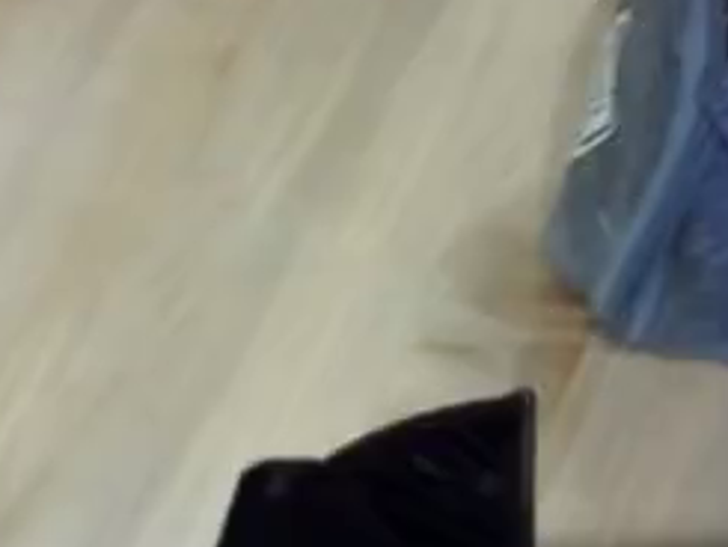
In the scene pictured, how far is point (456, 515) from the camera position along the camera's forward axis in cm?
15.4

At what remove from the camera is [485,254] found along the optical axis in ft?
1.066

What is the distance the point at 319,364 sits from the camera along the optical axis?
0.324 m

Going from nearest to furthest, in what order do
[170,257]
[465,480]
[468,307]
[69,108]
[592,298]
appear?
[465,480] → [592,298] → [468,307] → [170,257] → [69,108]

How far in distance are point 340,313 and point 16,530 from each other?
0.110m

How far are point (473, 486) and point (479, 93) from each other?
203 millimetres

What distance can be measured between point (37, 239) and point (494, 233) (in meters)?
0.141

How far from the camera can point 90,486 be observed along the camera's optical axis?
32.5 centimetres

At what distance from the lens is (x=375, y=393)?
0.318 metres

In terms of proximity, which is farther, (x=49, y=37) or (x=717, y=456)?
(x=49, y=37)

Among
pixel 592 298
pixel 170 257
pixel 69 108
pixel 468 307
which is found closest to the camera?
pixel 592 298

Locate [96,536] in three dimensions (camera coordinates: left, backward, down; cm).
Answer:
(7.4, -32.0, 7.5)

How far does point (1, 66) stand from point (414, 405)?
17.7 centimetres

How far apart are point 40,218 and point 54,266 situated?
0.017 metres

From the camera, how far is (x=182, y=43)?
14.47 inches

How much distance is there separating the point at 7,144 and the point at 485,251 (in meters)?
0.156

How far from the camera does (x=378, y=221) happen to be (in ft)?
1.099

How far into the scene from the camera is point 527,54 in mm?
343

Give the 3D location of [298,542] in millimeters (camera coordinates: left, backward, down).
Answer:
(9, -151, 37)

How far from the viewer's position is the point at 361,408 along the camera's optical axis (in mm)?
317

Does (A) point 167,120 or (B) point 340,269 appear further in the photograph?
(A) point 167,120

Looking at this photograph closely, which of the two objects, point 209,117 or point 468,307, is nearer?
point 468,307

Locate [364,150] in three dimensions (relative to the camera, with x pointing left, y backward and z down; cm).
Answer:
(-0.1, -34.3, -3.8)
